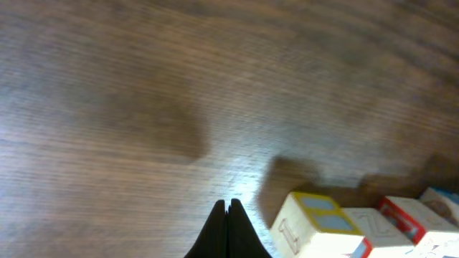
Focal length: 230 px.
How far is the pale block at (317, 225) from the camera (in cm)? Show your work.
True size: about 4.2 cm
Edges: (272, 225), (354, 225)
Size in pixels = 354 - 272 = 82 px
Depth = focal length * true size / size in pixels = 230 * 4.2 / 82 = 11.8 cm
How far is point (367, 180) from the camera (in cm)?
14.0
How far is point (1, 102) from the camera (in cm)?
8.0
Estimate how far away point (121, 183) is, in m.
0.103
